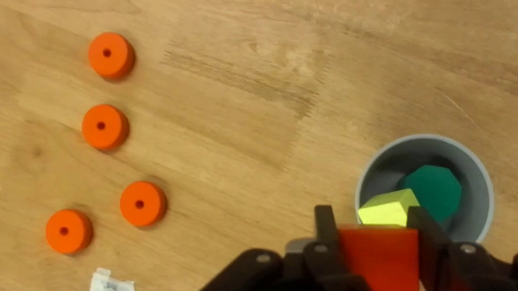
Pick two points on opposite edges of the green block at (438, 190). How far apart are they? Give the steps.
Physical size ≈ 3.8 cm
Opposite edges: (415, 170), (458, 208)
Size in the image = √((458 - 415)² + (208 - 170)²) = 57 px
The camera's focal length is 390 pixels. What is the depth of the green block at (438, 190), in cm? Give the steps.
Depth = focal length × physical size / size in the image = 390 × 3.8 / 57 = 26.0 cm
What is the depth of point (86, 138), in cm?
32.4
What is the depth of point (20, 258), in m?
0.34
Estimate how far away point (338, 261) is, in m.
0.12
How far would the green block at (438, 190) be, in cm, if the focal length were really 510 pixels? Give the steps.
Depth = focal length × physical size / size in the image = 510 × 3.8 / 57 = 34.0 cm
